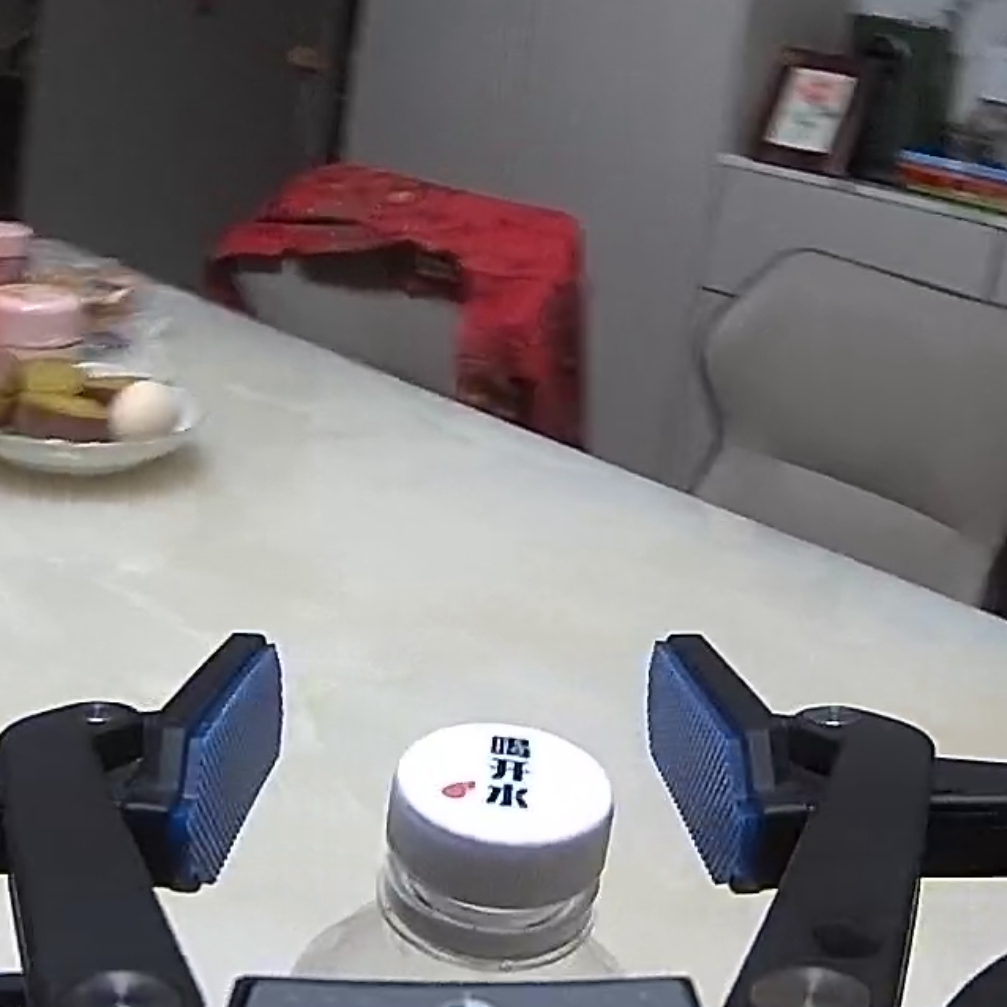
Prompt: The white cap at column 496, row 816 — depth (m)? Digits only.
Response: 0.140

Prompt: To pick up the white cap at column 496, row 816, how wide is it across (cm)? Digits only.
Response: 2.8

